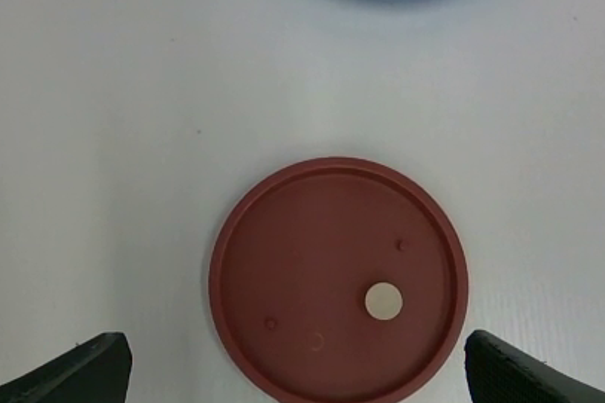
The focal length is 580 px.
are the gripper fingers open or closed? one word Open
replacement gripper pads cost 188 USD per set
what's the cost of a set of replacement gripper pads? 188 USD
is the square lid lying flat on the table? The lid lying on the table is round, not square.
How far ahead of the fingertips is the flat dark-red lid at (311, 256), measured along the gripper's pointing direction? 13.8 cm or so.
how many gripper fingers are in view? two fingers
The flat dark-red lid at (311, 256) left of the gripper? No.
